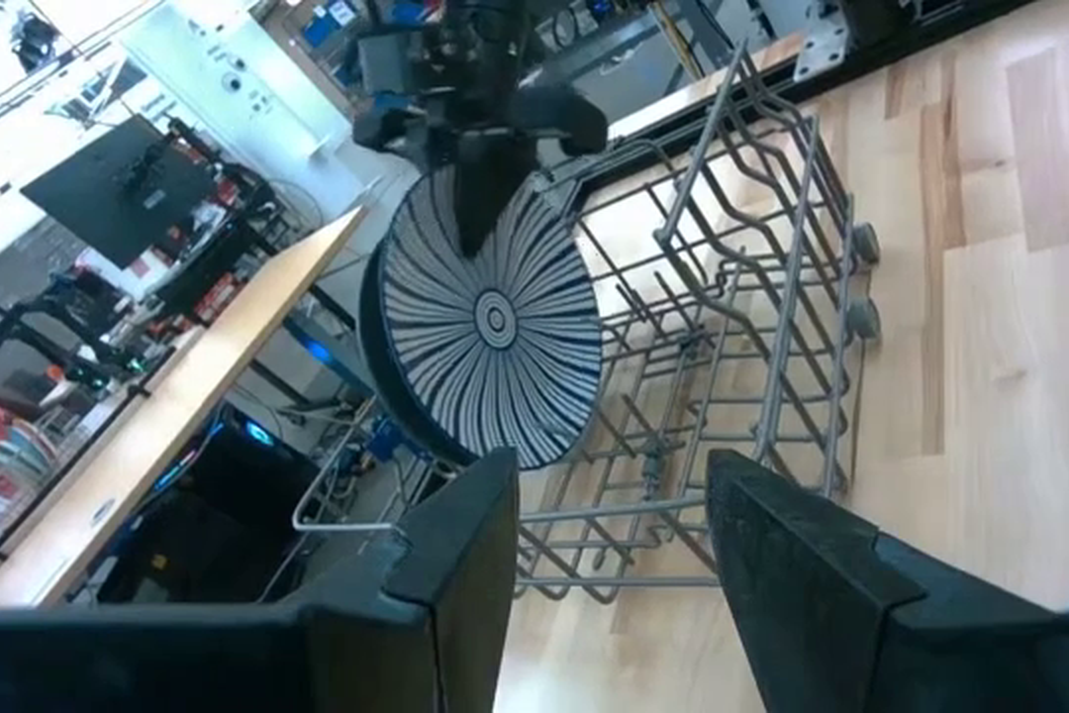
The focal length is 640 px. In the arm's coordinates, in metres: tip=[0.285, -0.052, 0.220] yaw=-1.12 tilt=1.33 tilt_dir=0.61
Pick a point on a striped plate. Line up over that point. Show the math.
Striped plate: at (482, 335)
Going straight down, the gripper lands: below the picture
Offset right in the picture ≈ -0.139 m
Offset up in the picture ≈ 0.280 m
Picture right, in the arm's axes = (cos(yaw), sin(yaw)) = (cos(-1.12), sin(-1.12)) = (0.436, -0.900)
Picture up, in the arm's axes = (-sin(yaw), cos(yaw)) = (0.900, 0.436)
Move = offset right × picture right + offset up × picture up = -0.139 × (0.436, -0.900) + 0.280 × (0.900, 0.436) = (0.191, 0.247) m
Target = tip + move = (0.285, -0.052) + (0.191, 0.247) = (0.476, 0.195) m
Distance to move = √(0.191² + 0.247²) = 0.312 m
Lined up before the move (within 0.02 m)? 0.312 ≥ 0.02, so no
